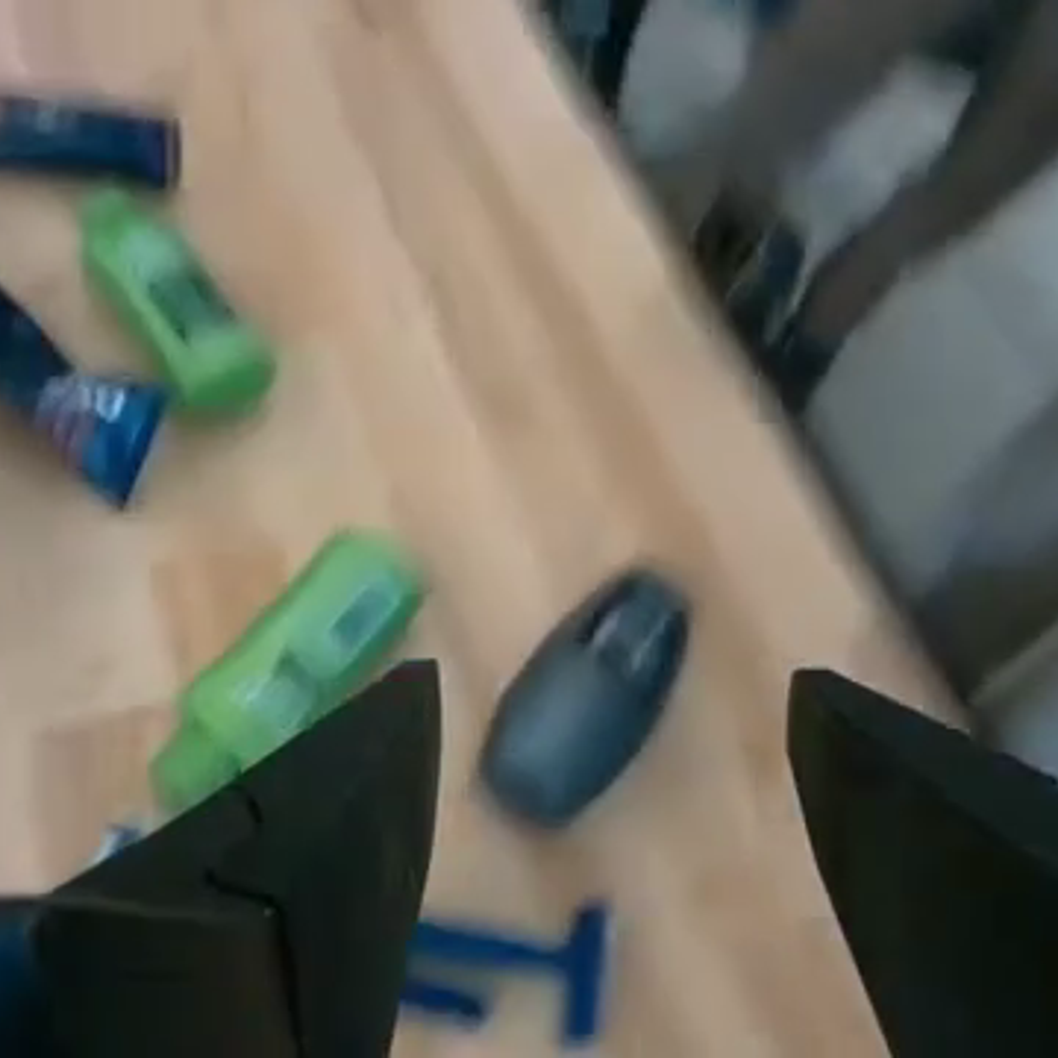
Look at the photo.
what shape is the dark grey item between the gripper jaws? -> It's a rounded, elongated oval that narrows a bit toward its ends.
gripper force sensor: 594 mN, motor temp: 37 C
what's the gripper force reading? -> 594 mN
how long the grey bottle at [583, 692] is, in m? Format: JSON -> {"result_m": 0.086}
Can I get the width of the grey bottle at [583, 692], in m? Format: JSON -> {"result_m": 0.041}
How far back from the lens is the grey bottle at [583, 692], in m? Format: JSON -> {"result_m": 0.272}
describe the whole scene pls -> A light wood tabletop fills most of the view, with green bottles and dark blue items on the left and a dark grey rounded item near the middle. Black gripper jaws come in from the bottom corners, with a blue T-shaped piece between them. Past the table edge at upper right is a blurry grey and dark background.
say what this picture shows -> A blurry wrist-cam view of a wooden table with green bottles, dark blue tubes, a dark grey oval item and some blue plastic pieces, with two black gripper jaws at the bottom.
